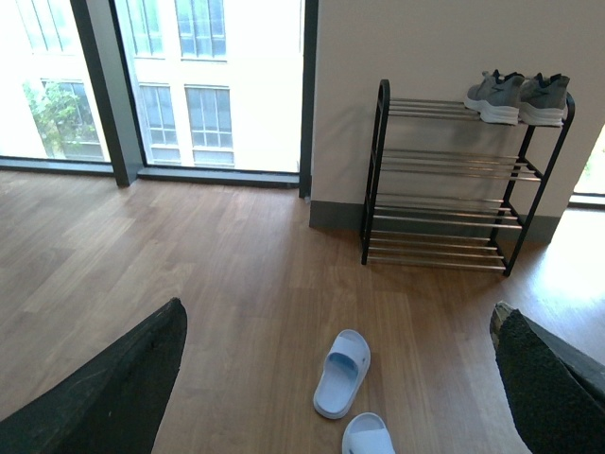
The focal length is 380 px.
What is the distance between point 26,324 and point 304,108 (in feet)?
3.331

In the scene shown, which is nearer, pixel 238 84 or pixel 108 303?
pixel 108 303

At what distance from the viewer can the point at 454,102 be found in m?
1.055

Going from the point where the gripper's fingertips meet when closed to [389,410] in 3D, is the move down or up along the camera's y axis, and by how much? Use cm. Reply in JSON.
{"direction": "down", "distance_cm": 32.2}

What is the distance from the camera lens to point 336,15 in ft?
3.234

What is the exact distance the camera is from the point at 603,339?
87.5cm

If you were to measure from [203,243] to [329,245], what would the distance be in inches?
15.79

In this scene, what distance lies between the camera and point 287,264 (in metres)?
1.112

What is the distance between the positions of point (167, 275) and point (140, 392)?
104.7cm

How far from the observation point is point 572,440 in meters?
0.073

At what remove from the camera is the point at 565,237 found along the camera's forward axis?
4.139ft

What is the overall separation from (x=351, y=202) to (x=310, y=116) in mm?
337

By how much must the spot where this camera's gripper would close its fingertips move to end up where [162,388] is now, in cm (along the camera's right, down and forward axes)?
(-4.1, 1.5, -1.4)

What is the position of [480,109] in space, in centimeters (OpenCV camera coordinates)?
(44.0, -30.2, 92.4)

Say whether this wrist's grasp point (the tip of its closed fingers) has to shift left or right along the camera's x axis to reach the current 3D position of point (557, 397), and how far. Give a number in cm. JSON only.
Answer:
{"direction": "right", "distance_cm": 4.3}

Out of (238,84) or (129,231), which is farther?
(238,84)

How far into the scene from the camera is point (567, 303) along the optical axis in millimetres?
981

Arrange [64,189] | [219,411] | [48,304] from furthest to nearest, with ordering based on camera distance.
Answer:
[64,189] → [48,304] → [219,411]

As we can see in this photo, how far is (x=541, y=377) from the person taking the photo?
0.080 meters

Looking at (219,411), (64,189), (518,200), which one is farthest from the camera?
(64,189)

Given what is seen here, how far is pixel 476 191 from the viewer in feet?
3.966

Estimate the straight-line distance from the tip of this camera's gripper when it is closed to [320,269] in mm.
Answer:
998

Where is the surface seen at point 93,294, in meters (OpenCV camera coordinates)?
(-0.554, 0.166, 0.992)

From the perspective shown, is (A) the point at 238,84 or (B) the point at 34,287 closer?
(B) the point at 34,287

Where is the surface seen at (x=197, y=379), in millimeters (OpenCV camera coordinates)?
(-216, 304, 773)

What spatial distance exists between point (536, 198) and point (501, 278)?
0.239 meters

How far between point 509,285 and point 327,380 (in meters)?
0.618
